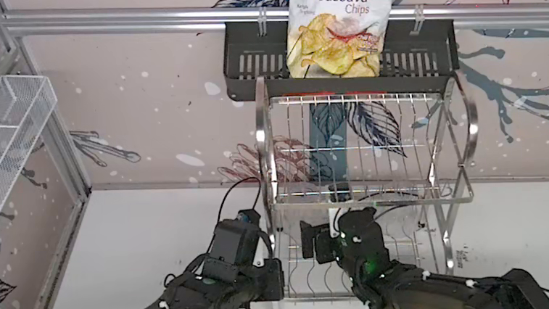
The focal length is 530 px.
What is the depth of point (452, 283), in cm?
68.1
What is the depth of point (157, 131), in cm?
115.9
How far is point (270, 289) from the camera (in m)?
0.83
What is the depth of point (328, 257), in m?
0.94
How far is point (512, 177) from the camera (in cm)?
128.2
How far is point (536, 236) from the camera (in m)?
1.14
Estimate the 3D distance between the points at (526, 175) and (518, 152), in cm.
8.2
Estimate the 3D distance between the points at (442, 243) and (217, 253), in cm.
42.7
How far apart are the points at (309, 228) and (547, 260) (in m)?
0.53
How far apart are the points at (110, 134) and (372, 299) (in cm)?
73.1
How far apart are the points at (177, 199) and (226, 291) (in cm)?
60.8
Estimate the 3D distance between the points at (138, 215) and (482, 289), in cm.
84.4
